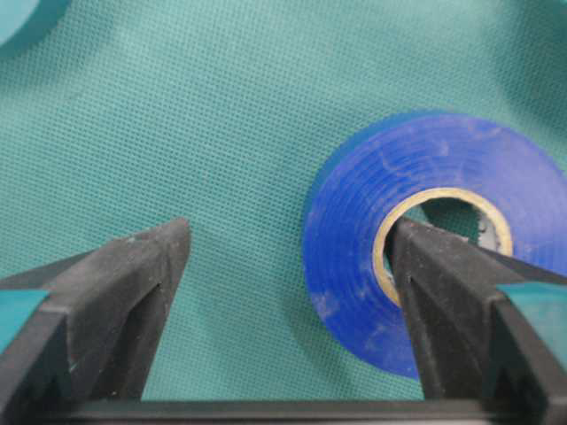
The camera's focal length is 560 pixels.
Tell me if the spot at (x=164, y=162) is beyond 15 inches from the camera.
nope
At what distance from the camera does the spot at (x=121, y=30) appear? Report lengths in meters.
0.159 meters
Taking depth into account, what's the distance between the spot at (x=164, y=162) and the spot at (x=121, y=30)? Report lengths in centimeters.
3.9 centimeters
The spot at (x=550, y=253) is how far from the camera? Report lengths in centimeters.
15.2 centimeters
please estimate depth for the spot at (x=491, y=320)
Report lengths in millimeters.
93 millimeters
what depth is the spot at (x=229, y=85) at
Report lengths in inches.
6.4 inches
